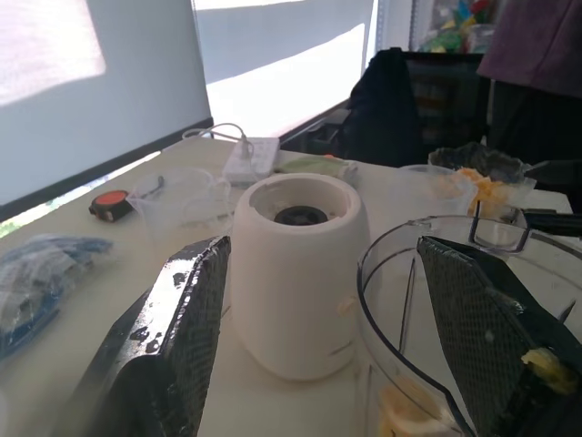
Q1. please estimate depth for pixel (329,214)
A1. 31.2 cm

Q2. Depth ordering question: pixel (472,236) in front of pixel (516,343) relative to the camera? Write 1 for yes and 0 for no.
A2. 0

Q3. Is pixel (155,293) in front of pixel (252,280), as seen from the camera? Write 1 for yes and 0 for no.
A3. 1

Q4. What is the range offset of pixel (96,192) behind pixel (326,218)?
A4. 32.9 cm

Q5. Taking depth into account, what's the distance between pixel (155,293) and pixel (326,218)?
A5. 24.8 cm

Q6. What's the as-the-crow-flies distance from pixel (329,214) to pixel (472,236)?
A6. 12.1 cm

